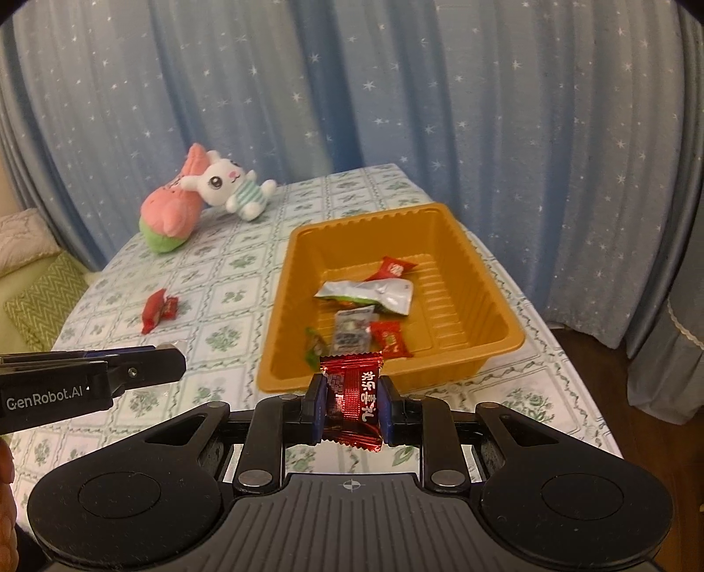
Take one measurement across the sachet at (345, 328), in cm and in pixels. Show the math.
Real span ≈ 4.0 cm
Endpoints: (333, 327), (370, 332)
Span in the image = sqrt((370 - 333)^2 + (332 - 327)^2) = 37 px
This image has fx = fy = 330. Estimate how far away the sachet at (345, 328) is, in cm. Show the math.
Distance = focal length * real span / span in the image = 330 * 4.0 / 37 = 35.7 cm
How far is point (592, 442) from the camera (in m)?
0.203
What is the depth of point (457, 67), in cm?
63.8
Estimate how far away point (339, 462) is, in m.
0.251
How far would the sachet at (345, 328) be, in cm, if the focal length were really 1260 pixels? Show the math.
Distance = focal length * real span / span in the image = 1260 * 4.0 / 37 = 136.2 cm
